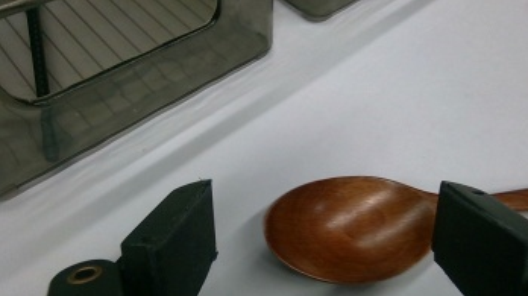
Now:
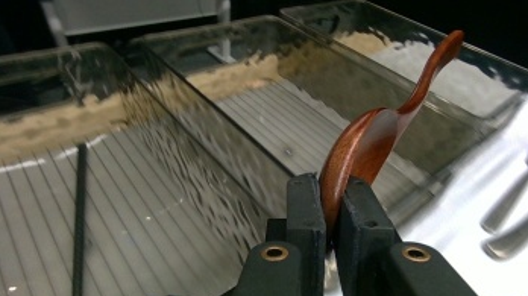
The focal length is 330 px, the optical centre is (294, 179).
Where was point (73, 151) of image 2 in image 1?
out of view
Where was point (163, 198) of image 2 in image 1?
out of view
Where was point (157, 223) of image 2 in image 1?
out of view
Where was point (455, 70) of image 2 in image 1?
out of view
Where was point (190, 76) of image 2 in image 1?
out of view
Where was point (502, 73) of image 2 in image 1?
out of view
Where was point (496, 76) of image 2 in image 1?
out of view
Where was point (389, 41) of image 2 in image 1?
out of view
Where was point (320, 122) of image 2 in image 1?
out of view
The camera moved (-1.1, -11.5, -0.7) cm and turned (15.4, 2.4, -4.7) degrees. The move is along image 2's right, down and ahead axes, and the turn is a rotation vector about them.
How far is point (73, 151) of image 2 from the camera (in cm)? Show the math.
In image 1: out of view, so can't triangulate
Estimated depth: about 28.4 cm
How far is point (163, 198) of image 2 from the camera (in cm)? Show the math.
In image 1: out of view, so can't triangulate
Estimated depth: about 26.0 cm
